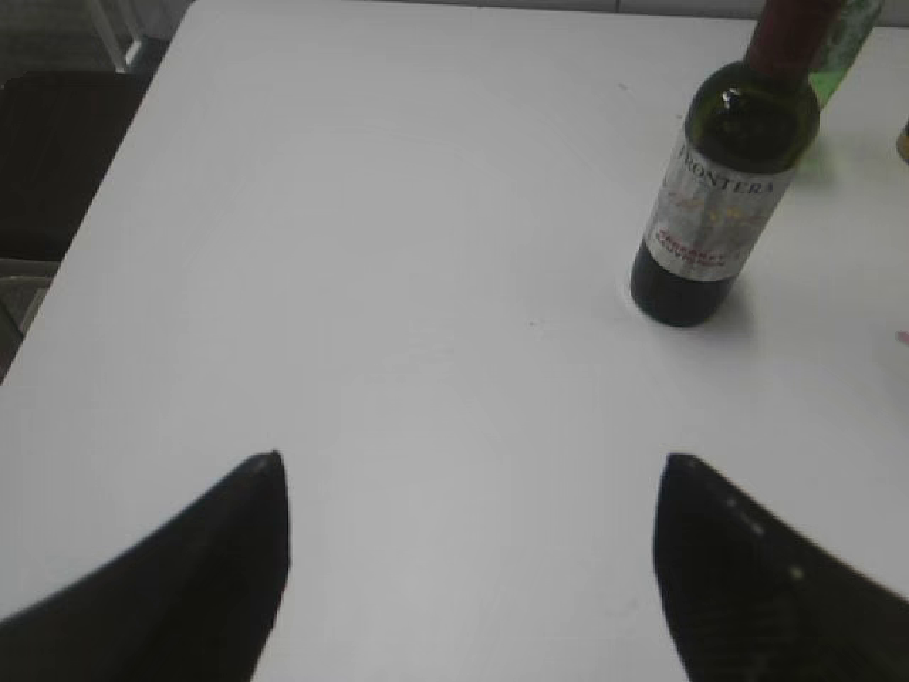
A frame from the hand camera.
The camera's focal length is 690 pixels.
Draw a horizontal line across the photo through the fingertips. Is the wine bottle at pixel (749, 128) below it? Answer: no
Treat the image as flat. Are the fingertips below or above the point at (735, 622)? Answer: above
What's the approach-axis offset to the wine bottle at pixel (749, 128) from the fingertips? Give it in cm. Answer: approx. 23.5 cm
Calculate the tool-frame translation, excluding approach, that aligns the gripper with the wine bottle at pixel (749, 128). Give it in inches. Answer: 5.1 in right, then 1.6 in up
